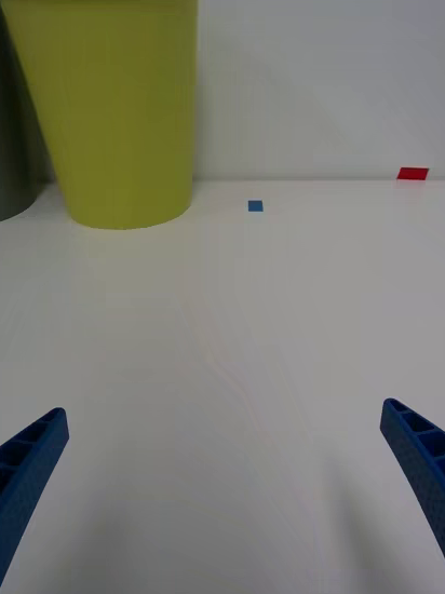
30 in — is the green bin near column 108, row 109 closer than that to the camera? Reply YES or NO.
YES.
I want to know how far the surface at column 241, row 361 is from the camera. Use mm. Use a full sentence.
The surface at column 241, row 361 sits 306 mm from the camera.
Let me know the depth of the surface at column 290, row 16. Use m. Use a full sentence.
Relative to the camera, the surface at column 290, row 16 sits at a depth of 0.527 m.
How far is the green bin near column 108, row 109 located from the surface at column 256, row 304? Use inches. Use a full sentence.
distance from the green bin near column 108, row 109 to the surface at column 256, row 304 is roughly 9.4 in
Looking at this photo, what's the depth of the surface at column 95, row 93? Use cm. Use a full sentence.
The distance between the lens and the surface at column 95, row 93 is 40.0 cm.
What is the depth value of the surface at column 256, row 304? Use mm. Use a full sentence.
The surface at column 256, row 304 has a depth from the camera of 366 mm.
